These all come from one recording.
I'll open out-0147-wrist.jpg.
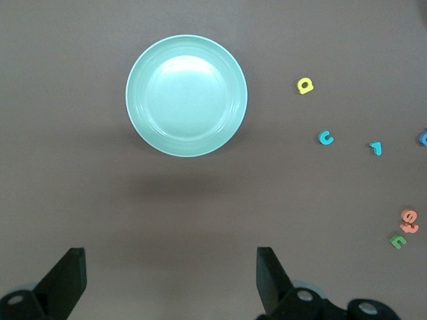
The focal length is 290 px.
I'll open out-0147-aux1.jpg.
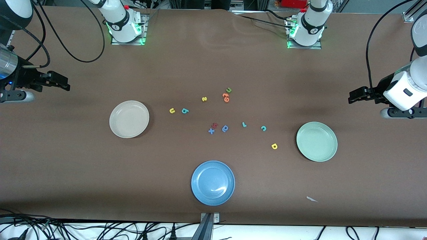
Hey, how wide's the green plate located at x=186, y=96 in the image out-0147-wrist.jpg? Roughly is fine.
197 mm.
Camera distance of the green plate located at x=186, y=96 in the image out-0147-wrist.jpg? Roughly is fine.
491 mm.
